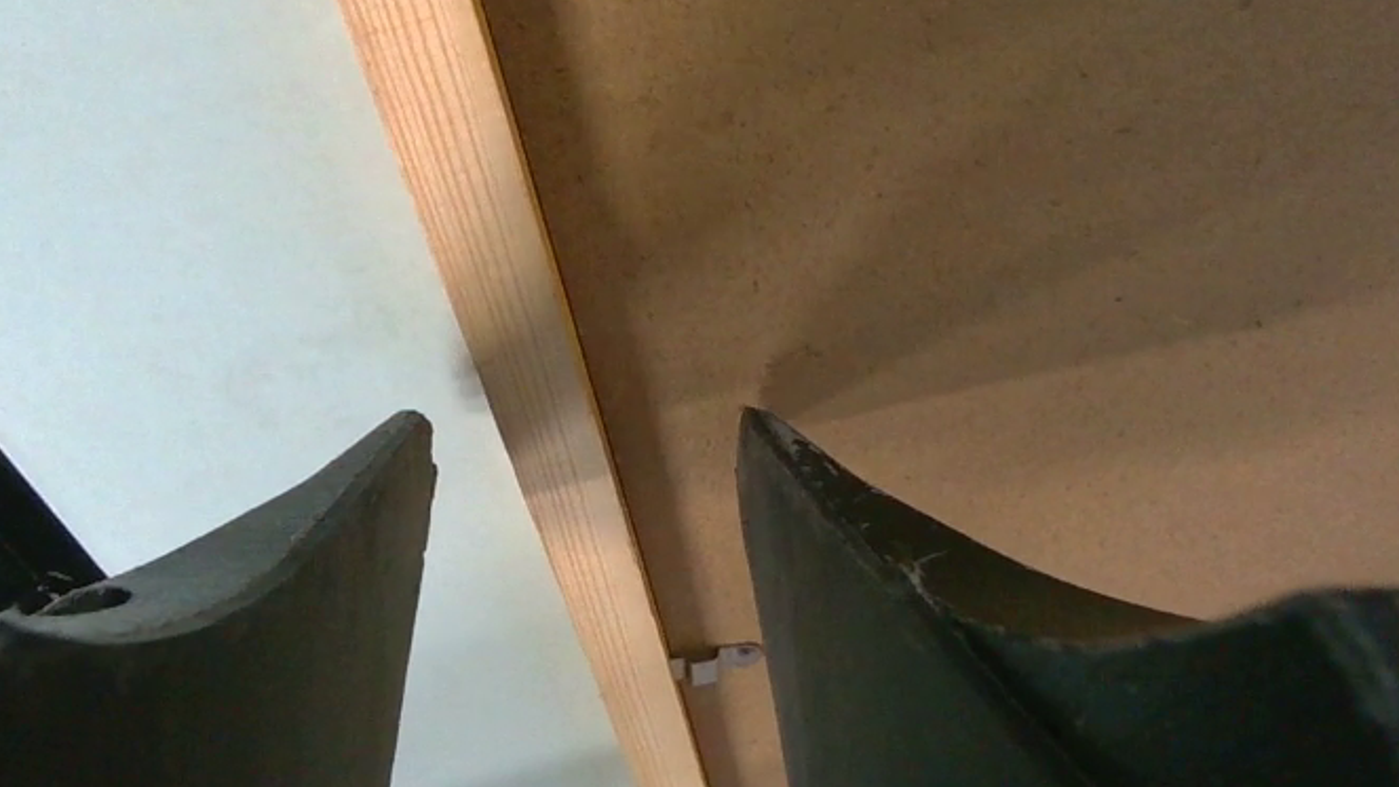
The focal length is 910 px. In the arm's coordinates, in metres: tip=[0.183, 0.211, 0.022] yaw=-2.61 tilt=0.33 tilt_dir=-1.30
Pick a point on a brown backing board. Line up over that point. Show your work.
Brown backing board: at (990, 87)
Spot straight below the gripper: (582, 426)
Gap right in the image ~ 0.056 m
Gap up in the image ~ 0.055 m
Image right, in the arm's axes = (cos(yaw), sin(yaw)) = (cos(-2.61), sin(-2.61)) = (-0.862, -0.507)
Image up, in the arm's axes = (-sin(yaw), cos(yaw)) = (0.507, -0.862)
Move = gap right * image right + gap up * image up = 0.056 * (-0.862, -0.507) + 0.055 * (0.507, -0.862) = (-0.020, -0.076) m
New position = tip + move = (0.183, 0.211) + (-0.020, -0.076) = (0.163, 0.135) m
Length of the move = sqrt((-0.020)**2 + (-0.076)**2) = 0.079 m
Lined up to begin with (within 0.02 m)? 0.079 >= 0.02, so no
